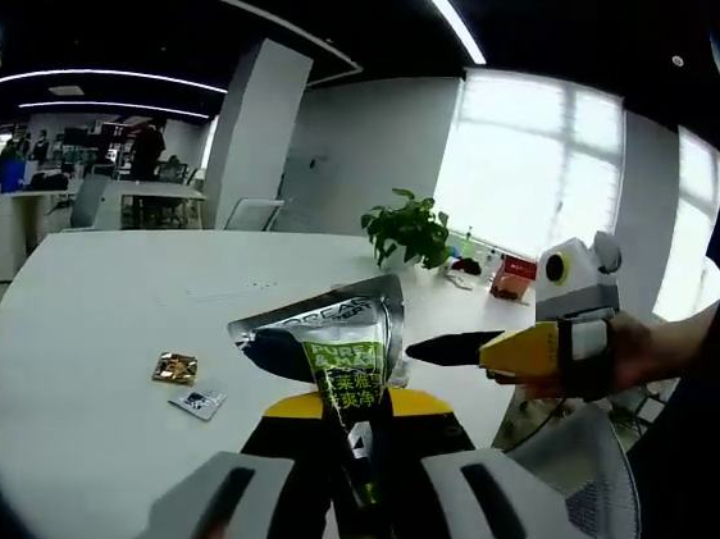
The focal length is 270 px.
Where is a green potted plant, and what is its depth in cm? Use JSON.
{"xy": [411, 227], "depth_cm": 100.2}
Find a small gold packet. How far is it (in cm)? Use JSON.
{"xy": [176, 368], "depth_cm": 30.3}
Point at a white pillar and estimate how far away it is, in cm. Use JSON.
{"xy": [255, 126], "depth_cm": 251.1}
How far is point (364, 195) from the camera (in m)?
3.006
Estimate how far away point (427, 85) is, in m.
2.478
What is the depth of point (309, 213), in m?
3.501
